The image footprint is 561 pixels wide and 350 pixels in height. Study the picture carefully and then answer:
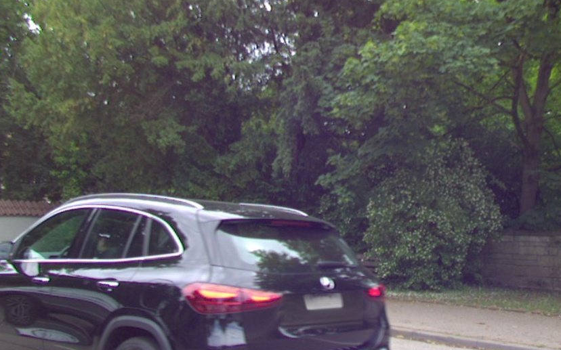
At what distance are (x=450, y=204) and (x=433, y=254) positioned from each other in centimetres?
1050

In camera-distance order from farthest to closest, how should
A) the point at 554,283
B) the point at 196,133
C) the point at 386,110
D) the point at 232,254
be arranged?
the point at 196,133 → the point at 554,283 → the point at 386,110 → the point at 232,254

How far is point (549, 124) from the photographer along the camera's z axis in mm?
16910

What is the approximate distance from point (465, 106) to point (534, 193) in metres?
4.85

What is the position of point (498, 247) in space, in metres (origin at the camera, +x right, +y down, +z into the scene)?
(5.02, 1.61, 15.10)

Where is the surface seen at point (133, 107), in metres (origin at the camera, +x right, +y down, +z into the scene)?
(-3.70, -1.66, 17.67)

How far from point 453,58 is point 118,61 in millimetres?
9286

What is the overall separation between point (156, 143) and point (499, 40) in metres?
8.43

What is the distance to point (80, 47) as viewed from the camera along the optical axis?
51.4 ft

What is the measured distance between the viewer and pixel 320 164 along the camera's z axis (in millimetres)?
16202

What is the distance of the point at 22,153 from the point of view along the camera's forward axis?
26.2 metres

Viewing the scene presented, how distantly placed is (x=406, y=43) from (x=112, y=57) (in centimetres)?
782

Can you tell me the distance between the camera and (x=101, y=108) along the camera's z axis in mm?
17280

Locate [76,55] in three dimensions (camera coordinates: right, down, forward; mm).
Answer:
(-4432, -2537, 15413)

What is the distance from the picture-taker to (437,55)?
10.1 metres

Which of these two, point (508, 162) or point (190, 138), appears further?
point (190, 138)

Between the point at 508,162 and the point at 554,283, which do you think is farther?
the point at 508,162

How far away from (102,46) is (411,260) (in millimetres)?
12920

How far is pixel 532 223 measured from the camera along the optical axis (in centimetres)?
1449

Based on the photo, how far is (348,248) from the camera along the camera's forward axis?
3.26m

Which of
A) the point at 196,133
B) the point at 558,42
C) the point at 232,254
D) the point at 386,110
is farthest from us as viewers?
the point at 196,133

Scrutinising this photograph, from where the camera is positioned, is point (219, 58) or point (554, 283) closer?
point (554, 283)

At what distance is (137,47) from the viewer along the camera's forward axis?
58.1 ft
